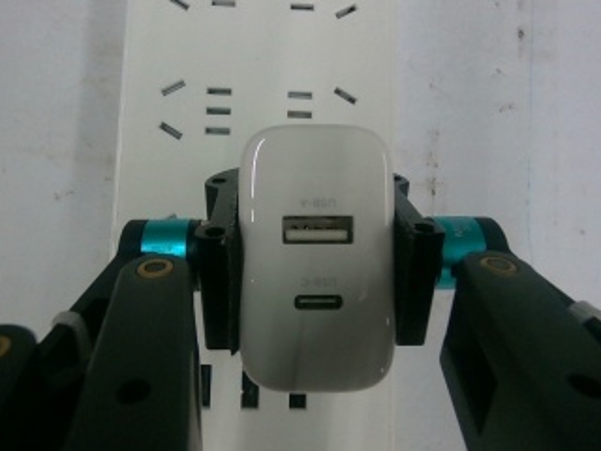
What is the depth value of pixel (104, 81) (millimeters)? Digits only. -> 150
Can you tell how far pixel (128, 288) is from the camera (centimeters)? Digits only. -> 6.9
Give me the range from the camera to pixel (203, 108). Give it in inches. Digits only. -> 4.9
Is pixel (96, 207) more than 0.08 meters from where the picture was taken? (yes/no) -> Yes.
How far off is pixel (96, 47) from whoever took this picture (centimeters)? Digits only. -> 15.1
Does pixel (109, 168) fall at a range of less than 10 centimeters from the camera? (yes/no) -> No.
